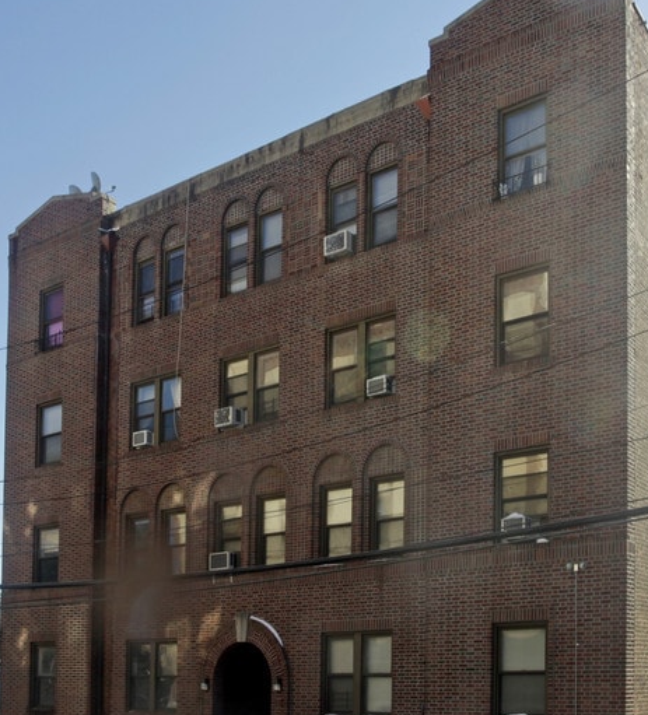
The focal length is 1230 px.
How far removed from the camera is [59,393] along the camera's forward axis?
3155cm

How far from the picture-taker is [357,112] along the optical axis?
25.8 meters

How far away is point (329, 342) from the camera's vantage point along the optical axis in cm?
2568

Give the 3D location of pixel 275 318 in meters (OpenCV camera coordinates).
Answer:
(-1.06, -0.85, 26.81)

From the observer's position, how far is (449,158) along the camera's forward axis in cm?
2393

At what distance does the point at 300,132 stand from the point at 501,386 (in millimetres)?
8136

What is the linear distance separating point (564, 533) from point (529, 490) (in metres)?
1.28

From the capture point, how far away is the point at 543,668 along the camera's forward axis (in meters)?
20.9

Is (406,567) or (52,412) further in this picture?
(52,412)

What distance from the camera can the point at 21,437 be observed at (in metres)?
32.4

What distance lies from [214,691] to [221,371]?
704 centimetres

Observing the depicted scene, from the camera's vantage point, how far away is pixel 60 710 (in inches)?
1166

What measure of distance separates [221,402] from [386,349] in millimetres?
4871

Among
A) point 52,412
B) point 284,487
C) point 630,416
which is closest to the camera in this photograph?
point 630,416

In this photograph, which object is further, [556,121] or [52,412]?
[52,412]

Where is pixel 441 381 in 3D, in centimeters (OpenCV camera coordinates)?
(222, 45, 2326)

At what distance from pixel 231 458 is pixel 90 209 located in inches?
335

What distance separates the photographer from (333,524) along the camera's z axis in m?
25.0

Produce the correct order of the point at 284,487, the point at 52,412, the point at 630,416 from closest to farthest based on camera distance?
the point at 630,416 < the point at 284,487 < the point at 52,412

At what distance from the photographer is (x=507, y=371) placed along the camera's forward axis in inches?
876

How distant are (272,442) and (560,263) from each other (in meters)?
7.77

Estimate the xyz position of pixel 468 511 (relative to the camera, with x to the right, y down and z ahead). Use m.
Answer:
(2.62, 2.80, 22.31)
